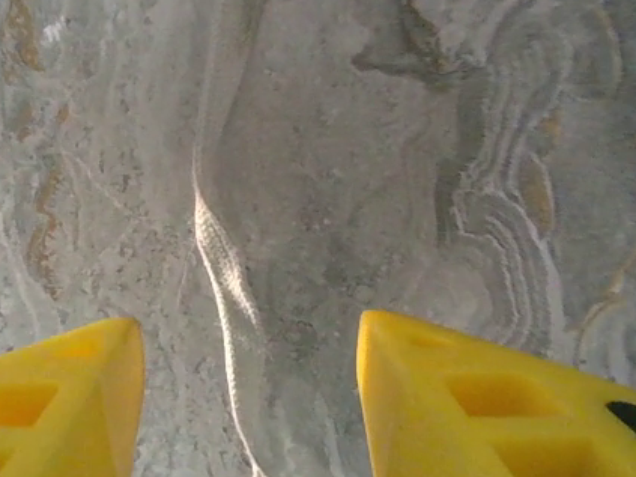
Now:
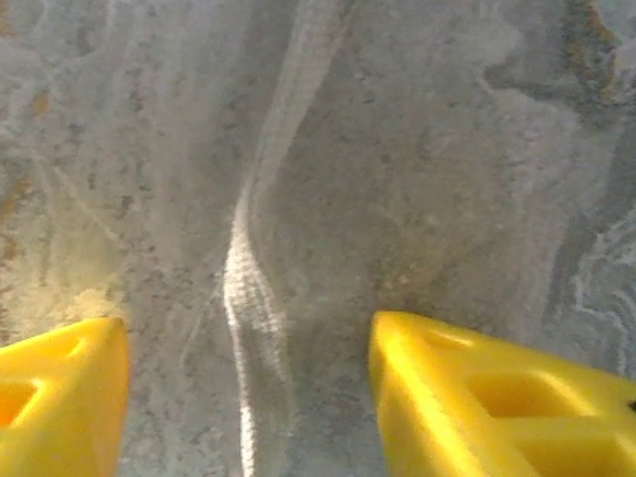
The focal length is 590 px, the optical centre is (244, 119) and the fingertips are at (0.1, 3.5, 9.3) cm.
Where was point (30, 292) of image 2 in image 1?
[68, 254]
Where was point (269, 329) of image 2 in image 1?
[235, 272]
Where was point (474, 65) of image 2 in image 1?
[343, 56]
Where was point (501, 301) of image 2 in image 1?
[402, 232]
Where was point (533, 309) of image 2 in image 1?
[427, 237]
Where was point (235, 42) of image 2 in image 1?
[183, 58]
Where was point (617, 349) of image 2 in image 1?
[500, 266]
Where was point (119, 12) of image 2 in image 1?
[107, 47]
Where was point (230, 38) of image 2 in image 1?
[180, 56]
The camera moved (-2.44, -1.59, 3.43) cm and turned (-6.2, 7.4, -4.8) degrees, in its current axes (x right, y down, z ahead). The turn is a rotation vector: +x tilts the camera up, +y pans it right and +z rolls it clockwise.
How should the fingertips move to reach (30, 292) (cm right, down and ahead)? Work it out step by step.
Match in image 1: (68, 254)
Lens distortion: small
Corrected for the turn = (68, 254) rotated by (6.2, -7.4, 4.8) degrees = (-23, 174)
Parallax in y = 174 − 292 = -118 px
Pixels from centre = 174 − 119 = 55 px
Depth = (focal length × move down − pixels from centre × move ahead) ÷ parallax = (590 × (-1.59) − 55 × 3.43) ÷ (-118) = (-938.1 − 188.65) ÷ (-118) = -1126.75 ÷ (-118) = 9.5 cm
Right of the camera = (x − centre x) × depth ÷ focal length = (30 − 244) × 9.5 ÷ 590 = -3.4 cm
Down from the camera = (y − centre y) × depth ÷ focal length = (292 − 119) × 9.5 ÷ 590 = 2.8 cm
From the fingertips = (right, down, depth) − fingertips = (-3.4, 2.8, 9.5) − (0.1, 3.5, 9.3) = (-3.5, -0.7, 0.2) cm
Between the fingers? maybe
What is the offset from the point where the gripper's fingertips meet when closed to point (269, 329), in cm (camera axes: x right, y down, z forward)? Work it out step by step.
Match in image 1: (235, 272)
Lens distortion: small
Corrected for the turn = (235, 272) rotated by (6.2, -7.4, 4.8) degrees = (149, 202)
Parallax in y = 202 − 329 = -127 px
Pixels from centre = 202 − 119 = 83 px
Depth = (focal length × move down − pixels from centre × move ahead) ÷ parallax = (590 × (-1.59) − 83 × 3.43) ÷ (-127) = (-938.1 − 284.69) ÷ (-127) = -1222.79 ÷ (-127) = 9.6 cm
Right of the camera = (x − centre x) × depth ÷ focal length = (269 − 244) × 9.6 ÷ 590 = 0.4 cm
Down from the camera = (y − centre y) × depth ÷ focal length = (329 − 119) × 9.6 ÷ 590 = 3.4 cm
From the fingertips = (right, down, depth) − fingertips = (0.4, 3.4, 9.6) − (0.1, 3.5, 9.3) = (0.3, -0.1, 0.3) cm
Between the fingers? yes
